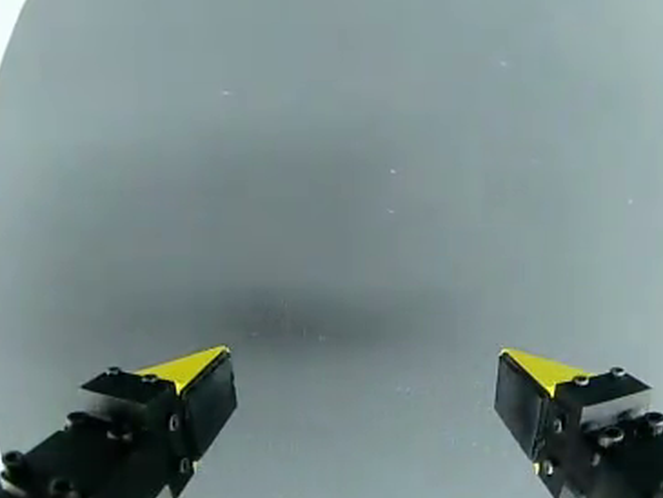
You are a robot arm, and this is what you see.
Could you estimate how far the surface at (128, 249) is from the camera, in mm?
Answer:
207
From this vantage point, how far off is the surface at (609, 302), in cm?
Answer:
18.1
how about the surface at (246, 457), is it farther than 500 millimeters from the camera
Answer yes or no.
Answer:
no
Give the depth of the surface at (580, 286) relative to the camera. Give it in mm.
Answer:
184
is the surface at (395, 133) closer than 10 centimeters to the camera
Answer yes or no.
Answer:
no
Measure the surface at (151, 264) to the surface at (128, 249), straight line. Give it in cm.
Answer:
1.9
